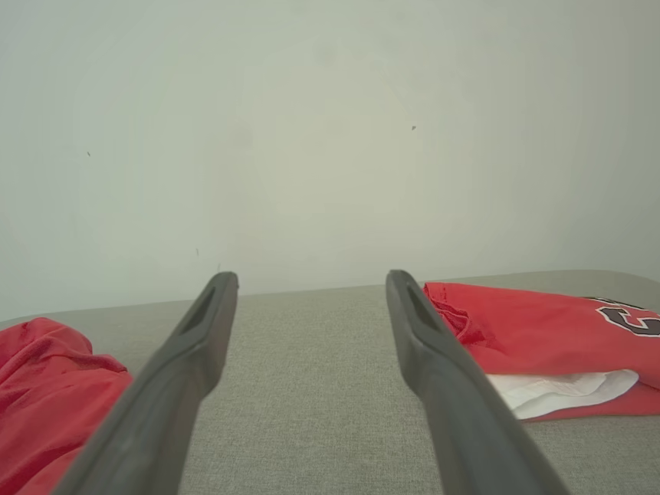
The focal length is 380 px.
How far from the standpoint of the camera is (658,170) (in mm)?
561

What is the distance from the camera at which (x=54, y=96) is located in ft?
2.08

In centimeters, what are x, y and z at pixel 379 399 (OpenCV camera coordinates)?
(4.0, 12.3, 29.6)

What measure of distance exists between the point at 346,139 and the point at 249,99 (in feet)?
0.54

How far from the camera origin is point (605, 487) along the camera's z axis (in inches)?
8.18

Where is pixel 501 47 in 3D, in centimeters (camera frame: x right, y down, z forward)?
(24.1, -28.0, 54.5)

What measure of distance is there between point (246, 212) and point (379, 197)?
0.747 feet

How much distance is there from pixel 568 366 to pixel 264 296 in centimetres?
37.1

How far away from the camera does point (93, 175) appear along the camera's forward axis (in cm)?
66.2

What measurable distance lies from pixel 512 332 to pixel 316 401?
0.17 metres

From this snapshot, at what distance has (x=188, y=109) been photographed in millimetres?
616

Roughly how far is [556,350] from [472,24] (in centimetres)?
47.1

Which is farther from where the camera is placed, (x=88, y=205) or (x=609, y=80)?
(x=88, y=205)

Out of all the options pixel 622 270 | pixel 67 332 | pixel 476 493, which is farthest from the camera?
pixel 622 270

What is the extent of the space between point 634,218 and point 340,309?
0.49 m

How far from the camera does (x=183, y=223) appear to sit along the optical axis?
0.67 meters

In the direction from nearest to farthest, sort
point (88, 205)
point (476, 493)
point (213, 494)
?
point (476, 493)
point (213, 494)
point (88, 205)

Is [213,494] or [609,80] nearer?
[213,494]

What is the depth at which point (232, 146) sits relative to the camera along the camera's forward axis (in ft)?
2.04

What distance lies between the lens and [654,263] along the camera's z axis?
1.958 feet

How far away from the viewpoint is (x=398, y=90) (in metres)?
0.57

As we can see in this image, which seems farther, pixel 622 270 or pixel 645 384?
pixel 622 270

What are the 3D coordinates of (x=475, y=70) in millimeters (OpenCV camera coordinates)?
(208, -253, 556)
